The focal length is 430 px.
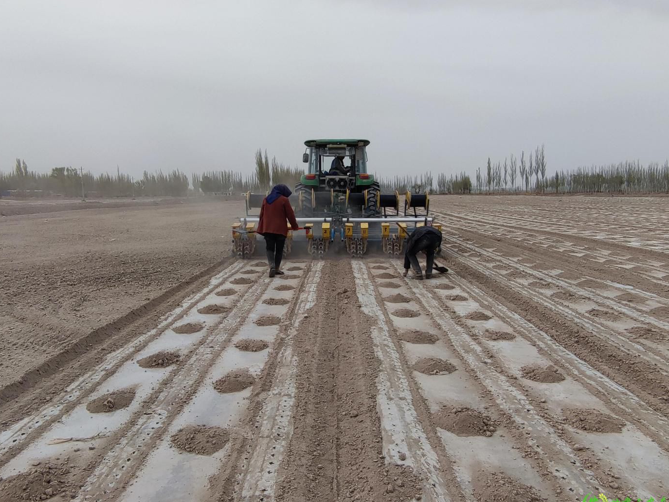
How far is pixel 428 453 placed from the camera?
234 cm

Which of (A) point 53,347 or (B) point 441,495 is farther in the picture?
(A) point 53,347

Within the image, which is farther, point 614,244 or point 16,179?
point 16,179

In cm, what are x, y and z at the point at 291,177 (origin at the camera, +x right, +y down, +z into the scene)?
(-420, -708, 4218)

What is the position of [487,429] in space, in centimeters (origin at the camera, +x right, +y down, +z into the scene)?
(91, 106, 259)

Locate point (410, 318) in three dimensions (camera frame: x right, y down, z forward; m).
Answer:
(0.80, 0.72, 4.60)

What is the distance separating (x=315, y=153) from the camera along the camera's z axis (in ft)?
33.3

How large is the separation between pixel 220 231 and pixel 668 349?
36.8 ft

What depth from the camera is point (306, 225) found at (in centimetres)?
796

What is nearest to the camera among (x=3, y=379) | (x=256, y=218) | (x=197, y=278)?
(x=3, y=379)

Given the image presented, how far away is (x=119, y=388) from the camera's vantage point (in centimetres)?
308

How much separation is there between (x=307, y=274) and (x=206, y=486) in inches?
189

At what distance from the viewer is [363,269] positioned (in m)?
7.11

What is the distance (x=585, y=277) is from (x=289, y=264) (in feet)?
15.2

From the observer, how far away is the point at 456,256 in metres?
8.38

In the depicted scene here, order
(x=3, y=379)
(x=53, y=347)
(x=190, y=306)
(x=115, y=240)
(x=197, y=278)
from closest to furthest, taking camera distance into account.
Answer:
1. (x=3, y=379)
2. (x=53, y=347)
3. (x=190, y=306)
4. (x=197, y=278)
5. (x=115, y=240)

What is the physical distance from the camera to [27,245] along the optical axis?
31.8 feet

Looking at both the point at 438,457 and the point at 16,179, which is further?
the point at 16,179

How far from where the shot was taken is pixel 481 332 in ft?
13.7

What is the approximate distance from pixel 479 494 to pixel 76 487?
195cm

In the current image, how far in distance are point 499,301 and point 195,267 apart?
4739 millimetres

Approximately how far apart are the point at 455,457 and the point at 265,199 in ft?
17.3

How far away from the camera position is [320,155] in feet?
33.7
